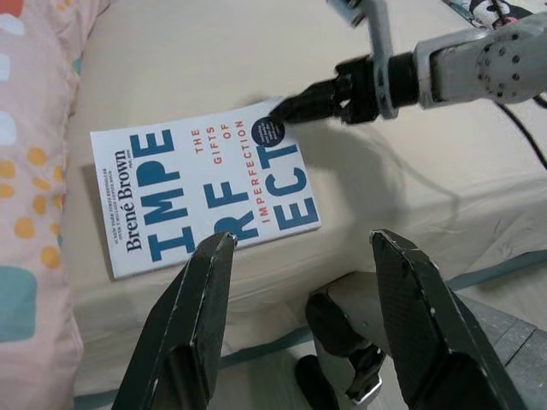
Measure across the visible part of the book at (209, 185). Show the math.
Actual size ~ 19.3 cm
Edge pixels: (102, 206), (305, 168)
Size in the image = sqrt((305 - 102)**2 + (206 - 168)**2) = 207 px
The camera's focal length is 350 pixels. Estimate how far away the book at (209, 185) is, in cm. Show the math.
Depth = focal length * actual size / size in the image = 350 * 19.3 / 207 = 32.6 cm
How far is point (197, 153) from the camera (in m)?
0.34
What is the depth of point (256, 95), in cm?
43.8
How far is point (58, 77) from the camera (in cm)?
37.5
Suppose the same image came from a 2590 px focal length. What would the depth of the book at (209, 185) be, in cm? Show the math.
Depth = focal length * actual size / size in the image = 2590 * 19.3 / 207 = 241.5 cm
